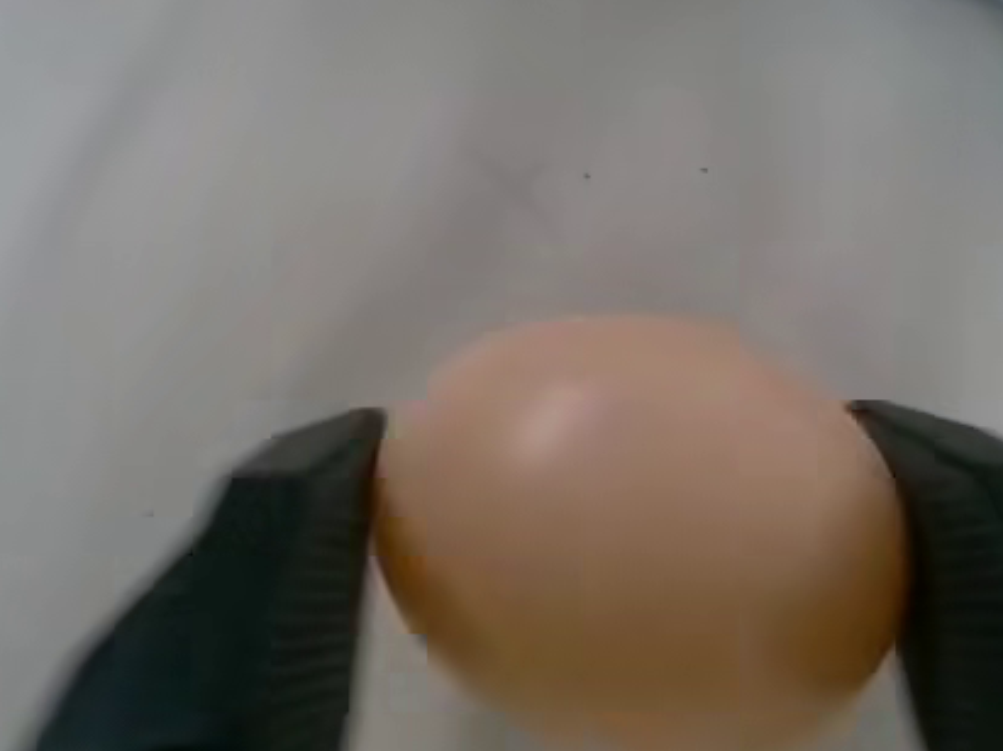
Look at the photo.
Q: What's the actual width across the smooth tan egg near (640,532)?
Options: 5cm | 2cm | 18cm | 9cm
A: 5cm
